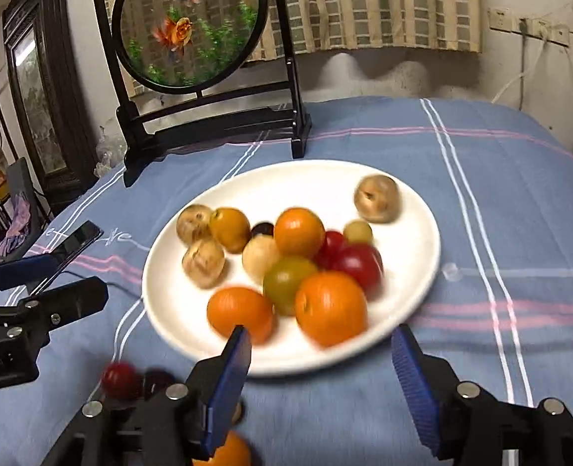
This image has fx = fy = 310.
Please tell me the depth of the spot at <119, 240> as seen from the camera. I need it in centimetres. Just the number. 34.2
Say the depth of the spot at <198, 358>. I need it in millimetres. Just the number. 174
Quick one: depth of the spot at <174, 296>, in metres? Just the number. 0.250
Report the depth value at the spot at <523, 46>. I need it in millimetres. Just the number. 672
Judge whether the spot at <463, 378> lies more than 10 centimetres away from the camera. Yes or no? yes
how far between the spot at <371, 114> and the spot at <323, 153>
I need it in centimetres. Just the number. 15.5
